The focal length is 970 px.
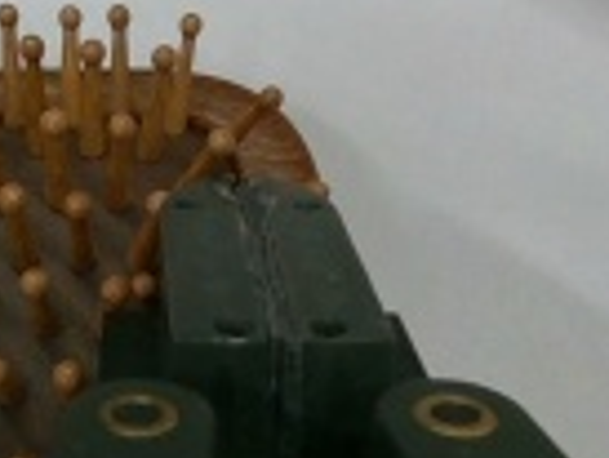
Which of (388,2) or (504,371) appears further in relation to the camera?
(388,2)

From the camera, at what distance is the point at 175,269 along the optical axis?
0.279 ft

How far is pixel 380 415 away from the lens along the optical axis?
0.07 meters

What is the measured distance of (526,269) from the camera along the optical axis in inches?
5.61

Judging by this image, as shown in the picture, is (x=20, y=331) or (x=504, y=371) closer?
(x=20, y=331)

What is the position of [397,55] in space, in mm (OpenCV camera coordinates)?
(14, -28, 156)

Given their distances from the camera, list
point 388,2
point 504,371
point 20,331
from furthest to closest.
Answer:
1. point 388,2
2. point 504,371
3. point 20,331

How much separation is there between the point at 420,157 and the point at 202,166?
44mm

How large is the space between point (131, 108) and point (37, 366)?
0.04 meters

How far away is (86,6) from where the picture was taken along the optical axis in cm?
15.7

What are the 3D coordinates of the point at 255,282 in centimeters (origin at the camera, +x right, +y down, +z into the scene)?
(-0.5, 0.5, 8.5)

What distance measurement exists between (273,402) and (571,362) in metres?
0.07

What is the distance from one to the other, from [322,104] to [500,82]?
2.8 cm

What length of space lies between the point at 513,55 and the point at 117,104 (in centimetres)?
7.2

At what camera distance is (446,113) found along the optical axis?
0.500ft

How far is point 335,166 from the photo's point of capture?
0.15 meters

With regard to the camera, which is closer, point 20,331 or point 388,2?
point 20,331

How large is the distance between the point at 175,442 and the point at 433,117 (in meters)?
0.10

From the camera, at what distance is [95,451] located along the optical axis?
0.07 meters

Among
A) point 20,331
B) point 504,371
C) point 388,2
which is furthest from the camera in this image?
point 388,2

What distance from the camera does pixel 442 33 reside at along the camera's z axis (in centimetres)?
15.9

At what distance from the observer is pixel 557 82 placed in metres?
0.16

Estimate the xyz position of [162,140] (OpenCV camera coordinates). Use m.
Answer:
(-0.018, -0.011, 0.118)
